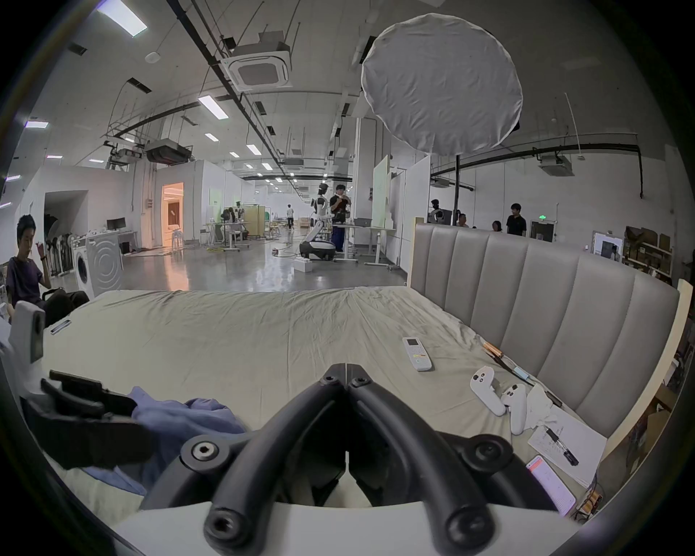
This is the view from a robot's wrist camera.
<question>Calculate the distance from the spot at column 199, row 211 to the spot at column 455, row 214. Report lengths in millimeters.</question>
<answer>7275 millimeters</answer>
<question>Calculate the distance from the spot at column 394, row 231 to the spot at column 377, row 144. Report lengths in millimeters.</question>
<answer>3438 millimeters</answer>
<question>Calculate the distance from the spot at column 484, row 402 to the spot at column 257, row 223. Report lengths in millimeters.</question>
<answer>7084 millimeters</answer>
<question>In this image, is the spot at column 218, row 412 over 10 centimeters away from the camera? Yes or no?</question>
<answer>Yes</answer>
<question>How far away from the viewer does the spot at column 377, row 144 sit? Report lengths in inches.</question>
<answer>209.5 inches</answer>
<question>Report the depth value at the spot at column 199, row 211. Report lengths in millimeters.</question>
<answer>5460 millimeters</answer>
